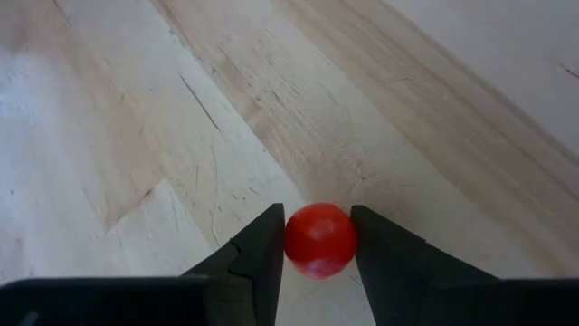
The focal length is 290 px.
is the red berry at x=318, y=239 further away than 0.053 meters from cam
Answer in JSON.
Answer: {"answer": true}
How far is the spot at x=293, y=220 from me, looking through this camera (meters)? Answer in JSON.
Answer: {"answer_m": 0.096}
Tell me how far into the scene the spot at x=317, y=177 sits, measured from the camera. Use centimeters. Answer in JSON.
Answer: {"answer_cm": 11.6}
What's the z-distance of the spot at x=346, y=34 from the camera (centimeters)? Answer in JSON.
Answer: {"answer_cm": 11.9}
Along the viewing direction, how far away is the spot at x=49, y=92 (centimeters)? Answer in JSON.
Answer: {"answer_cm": 16.6}
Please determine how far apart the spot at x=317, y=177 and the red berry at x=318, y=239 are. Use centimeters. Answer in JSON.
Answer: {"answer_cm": 3.2}
